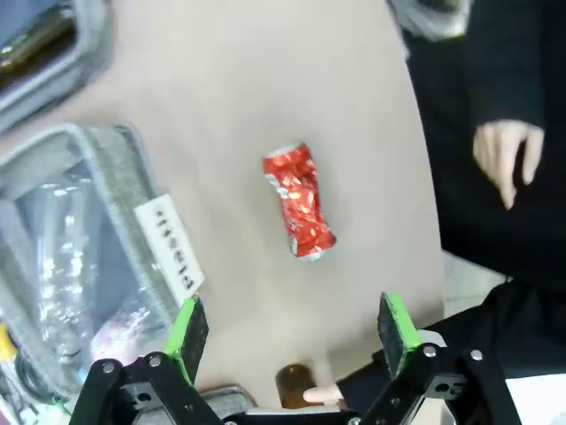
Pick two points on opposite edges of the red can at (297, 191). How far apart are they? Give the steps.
True span ≈ 11.9 cm
Opposite edges: (282, 149), (320, 255)
Apparent span = √((320 − 282)² + (255 − 149)²) = 113 px
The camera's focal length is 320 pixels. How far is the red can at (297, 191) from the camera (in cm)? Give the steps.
Distance = focal length × true span / apparent span = 320 × 11.9 / 113 = 33.7 cm
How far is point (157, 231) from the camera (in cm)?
30.5
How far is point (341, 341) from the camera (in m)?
0.43
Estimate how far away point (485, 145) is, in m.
0.32
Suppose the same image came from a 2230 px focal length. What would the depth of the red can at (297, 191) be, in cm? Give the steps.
Distance = focal length × true span / apparent span = 2230 × 11.9 / 113 = 234.8 cm
